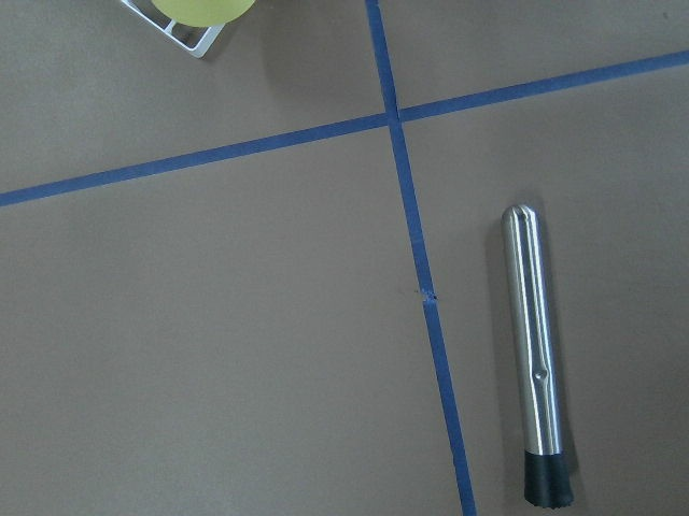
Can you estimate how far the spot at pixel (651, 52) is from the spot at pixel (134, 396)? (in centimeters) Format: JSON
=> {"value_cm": 46.2}
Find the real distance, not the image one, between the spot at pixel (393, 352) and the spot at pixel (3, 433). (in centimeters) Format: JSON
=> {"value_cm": 31.6}
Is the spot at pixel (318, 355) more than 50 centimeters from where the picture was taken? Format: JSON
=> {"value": false}
